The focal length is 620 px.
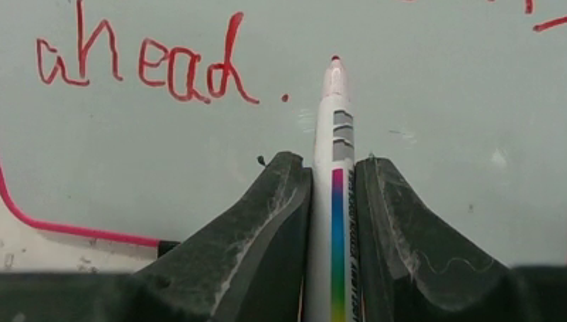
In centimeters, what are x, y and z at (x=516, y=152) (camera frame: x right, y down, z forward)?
(10.7, -0.4, 27.4)

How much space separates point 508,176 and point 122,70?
0.669 feet

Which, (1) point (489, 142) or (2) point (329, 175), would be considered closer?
(2) point (329, 175)

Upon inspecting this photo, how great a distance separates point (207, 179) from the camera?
1.128ft

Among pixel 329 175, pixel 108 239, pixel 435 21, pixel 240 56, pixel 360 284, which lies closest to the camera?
pixel 360 284

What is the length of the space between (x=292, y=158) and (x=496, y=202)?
0.600 ft

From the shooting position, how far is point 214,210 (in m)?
0.35

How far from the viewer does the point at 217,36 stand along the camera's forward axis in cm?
30.1

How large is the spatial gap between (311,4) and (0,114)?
0.692ft

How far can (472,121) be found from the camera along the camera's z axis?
0.900ft

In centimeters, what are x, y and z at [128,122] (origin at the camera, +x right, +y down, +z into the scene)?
(-8.4, -2.2, 34.6)

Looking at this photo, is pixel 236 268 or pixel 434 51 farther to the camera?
pixel 434 51

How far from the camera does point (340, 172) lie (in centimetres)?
13.5

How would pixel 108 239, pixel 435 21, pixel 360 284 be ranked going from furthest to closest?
pixel 108 239 > pixel 435 21 > pixel 360 284

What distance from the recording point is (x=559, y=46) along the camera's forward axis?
24.5cm

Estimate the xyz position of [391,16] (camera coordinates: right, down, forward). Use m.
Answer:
(0.048, -0.064, 0.265)

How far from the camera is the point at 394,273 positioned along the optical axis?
77mm

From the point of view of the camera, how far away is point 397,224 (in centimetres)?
9.4

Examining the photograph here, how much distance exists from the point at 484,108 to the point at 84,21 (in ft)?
0.68

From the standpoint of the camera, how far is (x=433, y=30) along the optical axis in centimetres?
26.2

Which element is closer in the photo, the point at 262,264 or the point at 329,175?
the point at 262,264

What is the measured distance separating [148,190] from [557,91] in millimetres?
228

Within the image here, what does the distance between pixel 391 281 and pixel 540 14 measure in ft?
0.68
